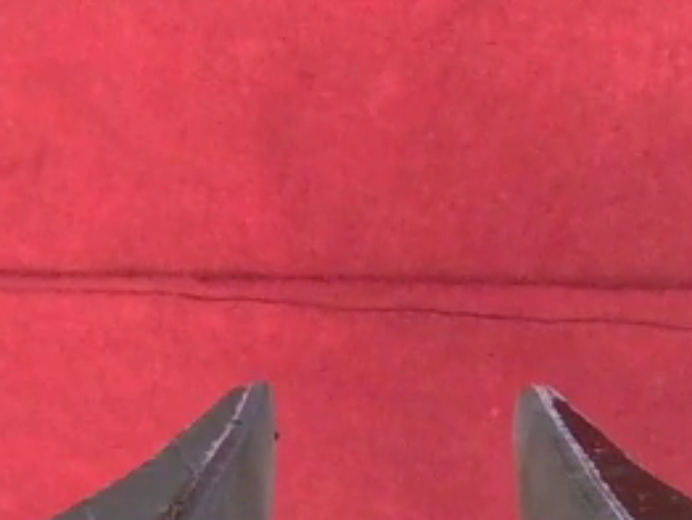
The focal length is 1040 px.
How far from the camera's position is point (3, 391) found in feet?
0.857

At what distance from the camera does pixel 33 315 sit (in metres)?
0.256

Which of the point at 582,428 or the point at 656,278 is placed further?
the point at 656,278

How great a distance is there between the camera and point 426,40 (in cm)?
22.4

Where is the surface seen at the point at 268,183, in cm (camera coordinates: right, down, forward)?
(-1.7, -1.7, 23.7)

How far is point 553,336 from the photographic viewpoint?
224 mm

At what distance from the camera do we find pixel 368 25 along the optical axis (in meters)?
0.227

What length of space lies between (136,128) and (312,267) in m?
0.052

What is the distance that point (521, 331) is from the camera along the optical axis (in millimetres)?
226

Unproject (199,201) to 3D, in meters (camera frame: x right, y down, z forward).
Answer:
(-0.033, -0.013, 0.242)

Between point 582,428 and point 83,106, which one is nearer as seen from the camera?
point 582,428

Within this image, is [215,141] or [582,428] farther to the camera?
[215,141]

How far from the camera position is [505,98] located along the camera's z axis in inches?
8.73

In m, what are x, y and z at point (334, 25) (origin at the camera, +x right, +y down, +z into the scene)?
(-0.002, -0.051, 0.229)

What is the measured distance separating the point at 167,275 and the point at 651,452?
0.117 metres

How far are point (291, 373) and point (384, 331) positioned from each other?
0.024 m

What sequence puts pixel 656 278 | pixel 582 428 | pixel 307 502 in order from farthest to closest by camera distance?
1. pixel 307 502
2. pixel 656 278
3. pixel 582 428

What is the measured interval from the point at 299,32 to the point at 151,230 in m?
0.058

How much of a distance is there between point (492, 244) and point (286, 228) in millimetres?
47

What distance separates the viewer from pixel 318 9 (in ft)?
0.752

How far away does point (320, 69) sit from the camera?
0.231m

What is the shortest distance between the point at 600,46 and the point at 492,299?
0.192 ft

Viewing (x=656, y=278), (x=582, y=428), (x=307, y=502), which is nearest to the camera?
(x=582, y=428)
